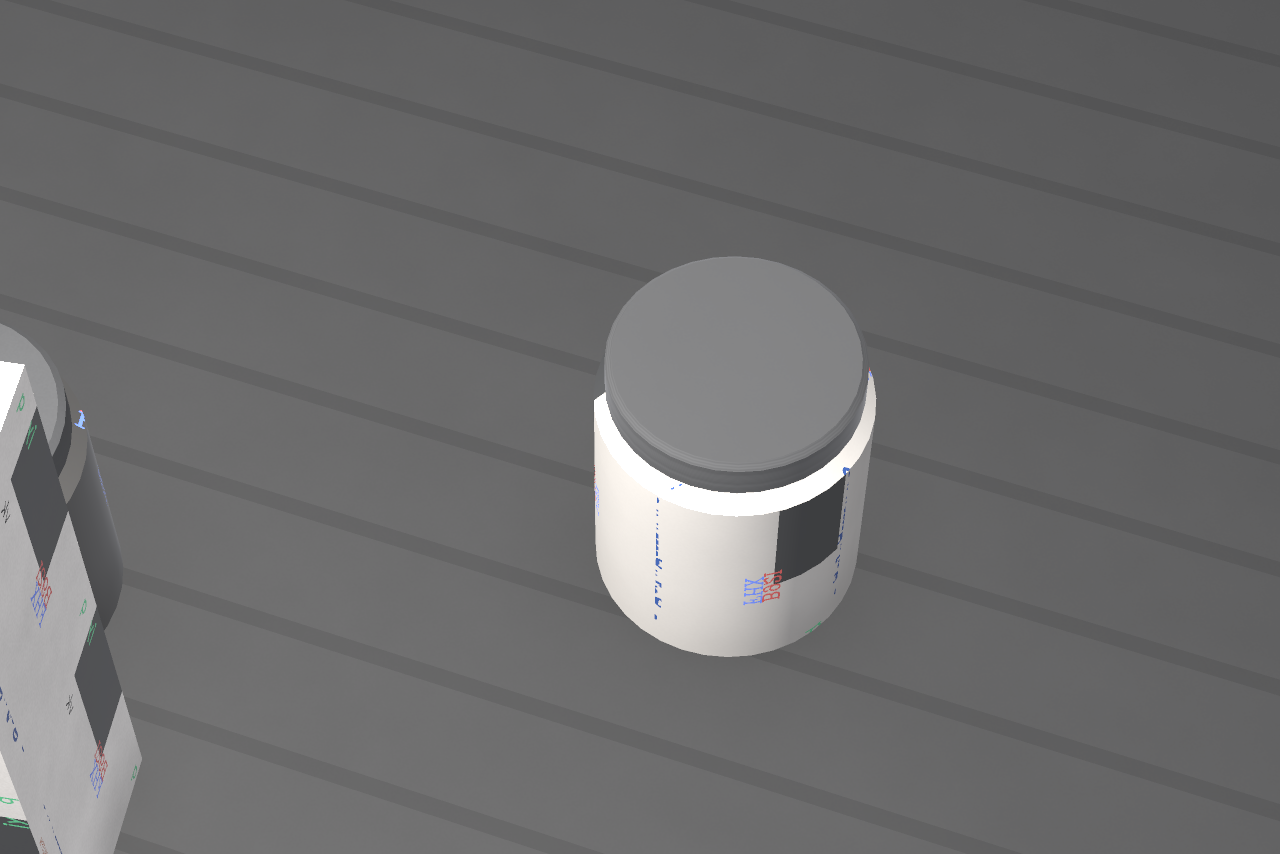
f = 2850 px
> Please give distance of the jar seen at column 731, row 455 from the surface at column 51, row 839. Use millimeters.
approximately 216 mm
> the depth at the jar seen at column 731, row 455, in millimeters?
approximately 805 mm
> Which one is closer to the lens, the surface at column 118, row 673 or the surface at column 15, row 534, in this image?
the surface at column 15, row 534
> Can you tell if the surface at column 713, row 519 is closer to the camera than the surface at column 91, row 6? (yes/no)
yes
